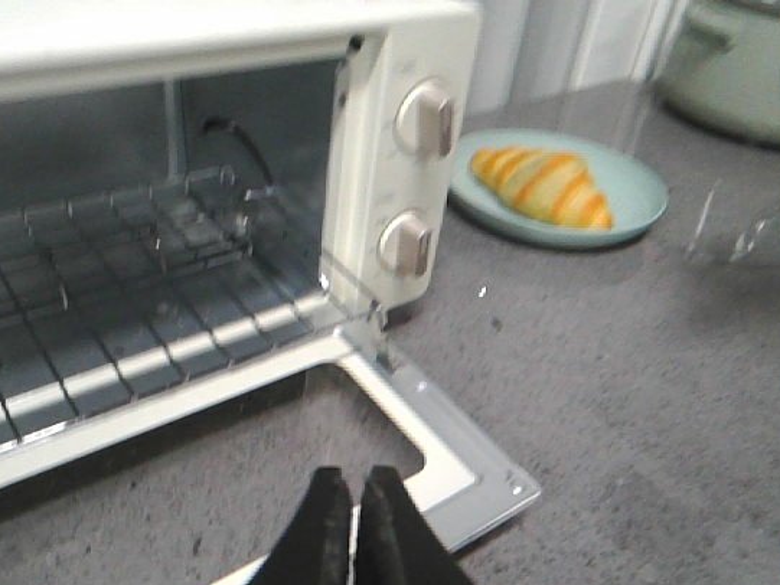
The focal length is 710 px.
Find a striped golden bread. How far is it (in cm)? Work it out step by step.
Position in the image: (548, 186)
Edge pixels: (478, 179), (602, 193)
Size in the image = √((602 - 478)² + (193 - 179)²) = 125 px
True size ≈ 11.2 cm
Distance from the camera = focal length × true size / size in the image = 710 × 11.2 / 125 = 63.6 cm
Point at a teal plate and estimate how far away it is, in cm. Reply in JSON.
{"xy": [637, 193], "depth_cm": 65.2}
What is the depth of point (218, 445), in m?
0.383
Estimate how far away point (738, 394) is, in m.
0.452
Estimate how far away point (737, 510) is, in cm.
37.5
